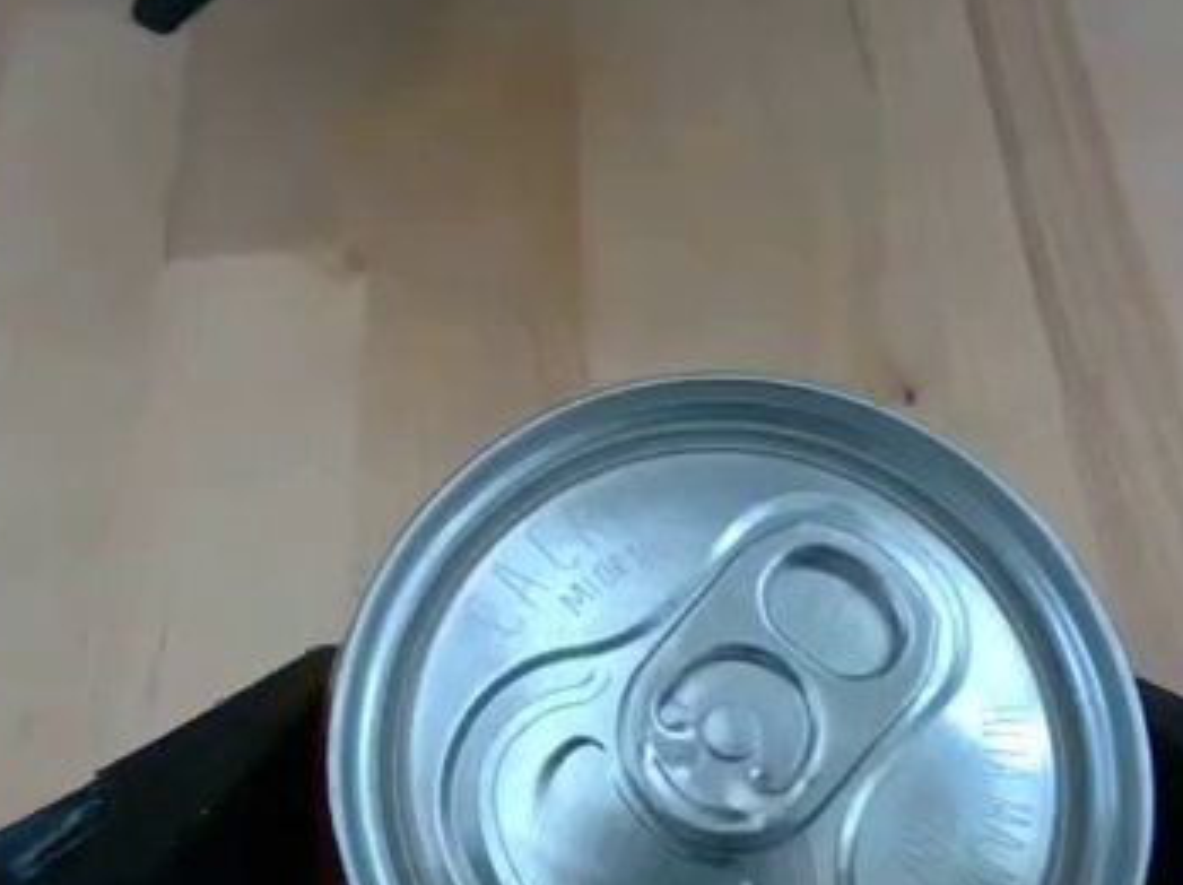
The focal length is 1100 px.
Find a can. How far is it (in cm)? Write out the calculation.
Location: (740, 757)
Edges: (327, 742), (1144, 742)
Apparent size = 1144 − 327 = 817 px
Actual size ≈ 5.9 cm
Distance = focal length × actual size / apparent size = 1100 × 5.9 / 817 = 7.9 cm
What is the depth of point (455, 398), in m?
0.225
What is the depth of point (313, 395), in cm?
22.7
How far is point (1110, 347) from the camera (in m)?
0.222
